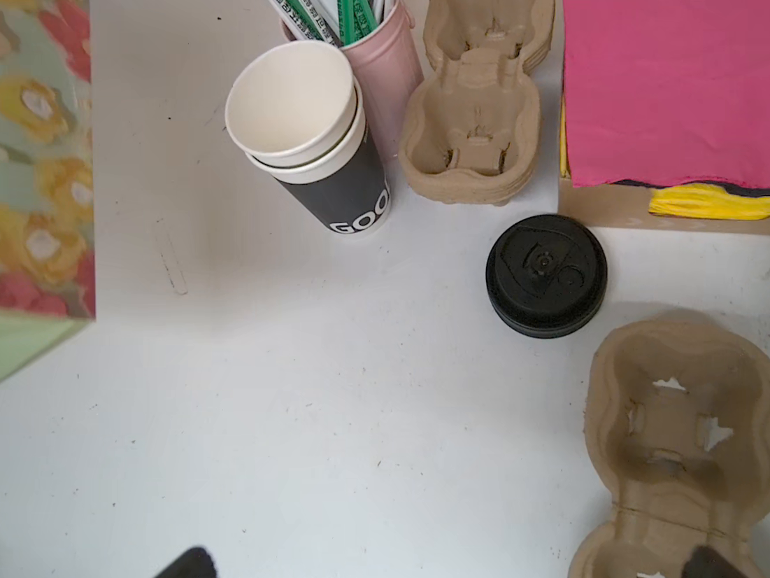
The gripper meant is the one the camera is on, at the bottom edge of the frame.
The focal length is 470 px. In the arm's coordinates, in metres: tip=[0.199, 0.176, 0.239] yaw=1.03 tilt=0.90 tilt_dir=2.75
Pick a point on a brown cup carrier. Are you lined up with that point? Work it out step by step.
Brown cup carrier: at (473, 111)
Spot straight below the gripper: (514, 542)
Offset right in the picture ≈ -0.012 m
Offset up in the picture ≈ 0.297 m
Picture right, in the arm's axes = (cos(yaw), sin(yaw)) = (cos(1.03), sin(1.03)) = (0.515, 0.857)
Picture up, in the arm's axes = (-sin(yaw), cos(yaw)) = (-0.857, 0.515)
Move = offset right × picture right + offset up × picture up = -0.012 × (0.515, 0.857) + 0.297 × (-0.857, 0.515) = (-0.261, 0.143) m
Goal = tip + move = (0.199, 0.176) + (-0.261, 0.143) = (-0.062, 0.319) m
Length of the move = √((-0.261)² + 0.143²) = 0.298 m
Lined up (within 0.02 m)? 0.298 ≥ 0.02, so no
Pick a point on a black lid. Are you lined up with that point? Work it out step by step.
Black lid: at (548, 259)
Spot straight below the gripper: (514, 542)
Offset right in the picture ≈ 0.037 m
Offset up in the picture ≈ 0.172 m
Picture right, in the arm's axes = (cos(yaw), sin(yaw)) = (cos(1.03), sin(1.03)) = (0.515, 0.857)
Picture up, in the arm's axes = (-sin(yaw), cos(yaw)) = (-0.857, 0.515)
Move = offset right × picture right + offset up × picture up = 0.037 × (0.515, 0.857) + 0.172 × (-0.857, 0.515) = (-0.128, 0.120) m
Goal = tip + move = (0.199, 0.176) + (-0.128, 0.120) = (0.071, 0.296) m
Length of the move = √((-0.128)² + 0.120²) = 0.175 m
Lined up (within 0.02 m)? 0.175 ≥ 0.02, so no
